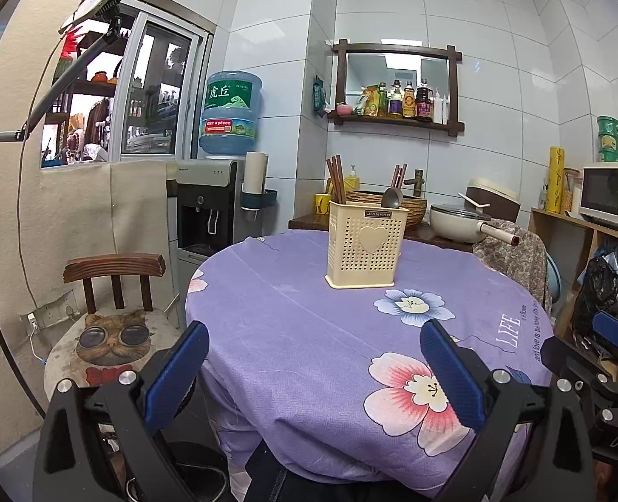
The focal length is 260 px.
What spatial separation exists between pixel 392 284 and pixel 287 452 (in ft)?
1.25

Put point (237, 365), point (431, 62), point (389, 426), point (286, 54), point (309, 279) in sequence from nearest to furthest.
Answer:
point (389, 426) < point (237, 365) < point (309, 279) < point (286, 54) < point (431, 62)

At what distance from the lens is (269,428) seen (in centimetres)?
21.4

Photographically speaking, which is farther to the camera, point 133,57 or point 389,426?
point 133,57

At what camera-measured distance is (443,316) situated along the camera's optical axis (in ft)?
1.26

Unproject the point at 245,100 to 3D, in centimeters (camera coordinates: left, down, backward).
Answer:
(27.3, -63.8, -96.4)

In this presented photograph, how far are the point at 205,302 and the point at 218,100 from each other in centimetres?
91.7

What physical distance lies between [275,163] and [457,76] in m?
1.15

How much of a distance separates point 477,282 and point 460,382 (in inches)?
21.45

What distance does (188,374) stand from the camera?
0.09 metres

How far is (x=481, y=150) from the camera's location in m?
1.16

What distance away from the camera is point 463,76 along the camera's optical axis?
1.07m

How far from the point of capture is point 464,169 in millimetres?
1219

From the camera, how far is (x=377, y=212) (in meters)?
0.45

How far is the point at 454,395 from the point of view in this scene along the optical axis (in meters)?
0.07

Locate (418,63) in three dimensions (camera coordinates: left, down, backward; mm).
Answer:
(-635, -1096, -1144)

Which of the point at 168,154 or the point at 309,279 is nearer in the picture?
the point at 309,279

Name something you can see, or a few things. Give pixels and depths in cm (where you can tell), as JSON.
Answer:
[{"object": "pot", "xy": [463, 222], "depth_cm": 88.2}, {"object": "water dispenser", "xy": [212, 209]}, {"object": "purple flowered cloth", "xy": [314, 311], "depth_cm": 39.2}, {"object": "cream perforated utensil holder", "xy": [364, 247], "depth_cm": 46.6}, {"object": "metal spoon", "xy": [392, 198], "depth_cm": 49.0}, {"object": "cat cushion", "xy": [114, 341], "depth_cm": 38.3}]
